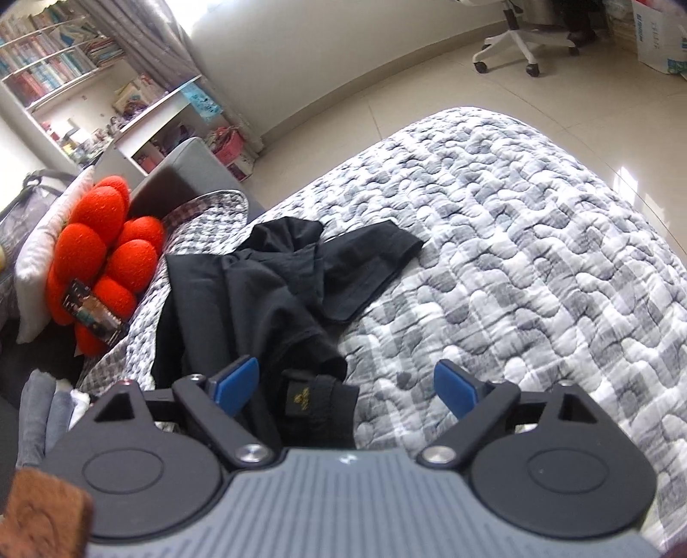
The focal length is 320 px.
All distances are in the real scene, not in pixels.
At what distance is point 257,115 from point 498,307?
7.240ft

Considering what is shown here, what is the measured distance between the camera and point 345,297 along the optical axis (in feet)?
0.774

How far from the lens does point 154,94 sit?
1465 mm

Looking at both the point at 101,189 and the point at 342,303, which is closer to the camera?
the point at 342,303

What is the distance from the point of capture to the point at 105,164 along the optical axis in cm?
98.2

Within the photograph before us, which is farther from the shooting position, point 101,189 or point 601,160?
point 601,160

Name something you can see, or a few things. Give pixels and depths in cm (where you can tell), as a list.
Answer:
- shirt [258,292]: 22.6 cm
- red puffy cushion [107,253]: 58.5 cm
- small gold label [301,401]
- phone [92,311]: 48.0 cm
- quilt [537,258]: 17.7 cm

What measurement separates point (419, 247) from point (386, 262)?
1.08 inches

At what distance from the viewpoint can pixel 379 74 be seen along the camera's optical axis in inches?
68.32

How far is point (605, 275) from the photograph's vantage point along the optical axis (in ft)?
0.470

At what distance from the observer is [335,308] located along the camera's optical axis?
23.2cm

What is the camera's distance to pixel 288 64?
166.6cm

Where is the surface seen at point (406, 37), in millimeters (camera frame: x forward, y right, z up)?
(1546, 386, 1565)

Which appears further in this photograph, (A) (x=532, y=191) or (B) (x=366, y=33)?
(B) (x=366, y=33)

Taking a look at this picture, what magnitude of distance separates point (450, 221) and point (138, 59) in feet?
7.437

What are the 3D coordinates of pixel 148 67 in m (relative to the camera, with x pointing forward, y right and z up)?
(1.396, -1.265, 1.397)

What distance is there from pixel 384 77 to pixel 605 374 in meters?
2.148

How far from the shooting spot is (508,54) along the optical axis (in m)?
1.201
